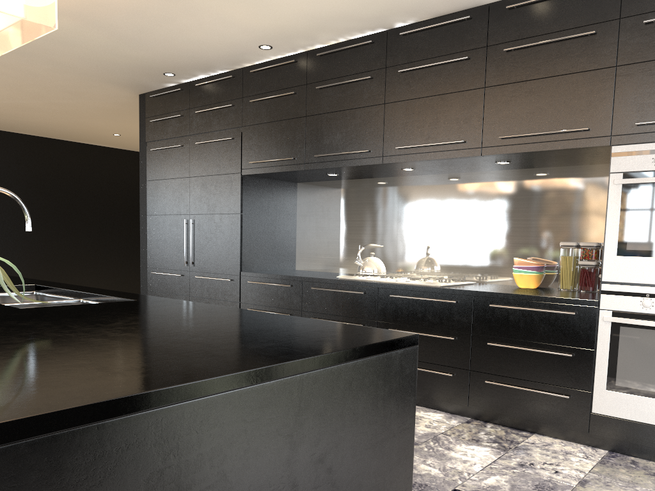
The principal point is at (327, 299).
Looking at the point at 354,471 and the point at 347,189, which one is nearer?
the point at 354,471

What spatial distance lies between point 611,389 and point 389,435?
2.07 metres

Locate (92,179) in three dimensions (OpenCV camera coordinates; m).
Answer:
(-3.72, -1.91, 8.95)

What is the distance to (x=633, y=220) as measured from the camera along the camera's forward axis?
9.52 ft

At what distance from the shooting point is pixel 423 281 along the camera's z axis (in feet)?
12.7

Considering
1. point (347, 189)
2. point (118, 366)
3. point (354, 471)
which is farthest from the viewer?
point (347, 189)

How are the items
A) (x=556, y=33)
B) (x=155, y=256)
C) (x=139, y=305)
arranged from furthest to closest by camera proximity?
(x=155, y=256), (x=556, y=33), (x=139, y=305)

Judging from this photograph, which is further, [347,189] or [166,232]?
[166,232]

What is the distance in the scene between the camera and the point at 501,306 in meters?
3.35

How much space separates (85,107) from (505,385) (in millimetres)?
5508

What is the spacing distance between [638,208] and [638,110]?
0.49 metres

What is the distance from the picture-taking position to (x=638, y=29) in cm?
283

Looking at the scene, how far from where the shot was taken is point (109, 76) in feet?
16.7

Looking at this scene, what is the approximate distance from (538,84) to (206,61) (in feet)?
8.80

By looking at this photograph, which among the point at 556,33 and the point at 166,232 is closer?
the point at 556,33

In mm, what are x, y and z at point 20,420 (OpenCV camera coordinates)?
(-406, 161, 748)

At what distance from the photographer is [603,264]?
300 centimetres

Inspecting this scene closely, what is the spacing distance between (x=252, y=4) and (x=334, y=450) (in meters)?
3.07

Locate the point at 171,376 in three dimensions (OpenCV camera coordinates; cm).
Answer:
(-27, 14, 99)

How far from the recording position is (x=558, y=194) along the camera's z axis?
12.5 ft

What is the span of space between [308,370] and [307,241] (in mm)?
4125

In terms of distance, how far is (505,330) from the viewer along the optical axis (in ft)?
11.1

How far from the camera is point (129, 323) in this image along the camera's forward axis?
1.59 meters
